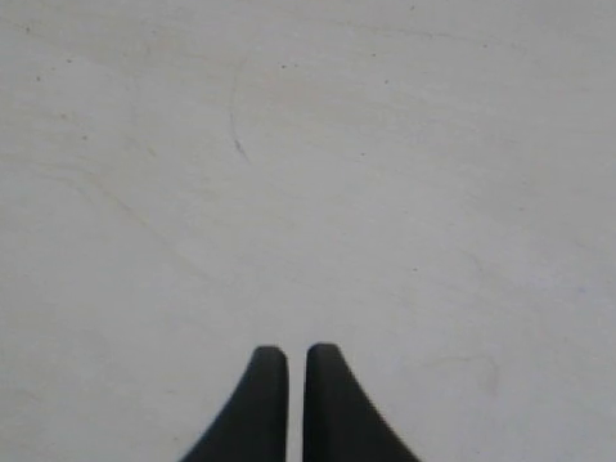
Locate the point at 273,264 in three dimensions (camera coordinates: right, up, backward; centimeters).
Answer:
(-1.2, -1.1, -21.7)

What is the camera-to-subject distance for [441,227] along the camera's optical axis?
0.709 feet

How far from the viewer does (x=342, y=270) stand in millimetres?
216

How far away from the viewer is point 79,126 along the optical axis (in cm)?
21.8

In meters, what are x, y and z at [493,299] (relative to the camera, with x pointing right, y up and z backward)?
(0.062, -0.023, -0.215)

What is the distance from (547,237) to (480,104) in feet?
0.164

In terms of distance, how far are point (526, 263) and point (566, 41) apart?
0.076 metres

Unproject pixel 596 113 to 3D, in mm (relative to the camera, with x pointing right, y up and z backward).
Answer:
(97, 40, -216)

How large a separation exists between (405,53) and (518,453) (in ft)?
0.458

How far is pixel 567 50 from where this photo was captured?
21.6 cm

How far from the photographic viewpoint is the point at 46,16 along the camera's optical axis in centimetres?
21.8

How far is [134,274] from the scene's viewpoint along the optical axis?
21.7 cm

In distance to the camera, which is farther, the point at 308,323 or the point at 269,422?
the point at 308,323

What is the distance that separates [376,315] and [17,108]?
0.142 metres

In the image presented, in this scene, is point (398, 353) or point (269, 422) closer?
point (269, 422)

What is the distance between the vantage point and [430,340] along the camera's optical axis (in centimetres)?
21.5

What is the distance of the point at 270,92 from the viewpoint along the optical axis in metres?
0.217

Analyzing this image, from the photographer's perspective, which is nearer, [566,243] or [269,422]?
[269,422]

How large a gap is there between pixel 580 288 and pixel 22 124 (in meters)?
0.198

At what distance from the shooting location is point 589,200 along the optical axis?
0.707 feet

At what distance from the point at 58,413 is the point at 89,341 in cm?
2.6
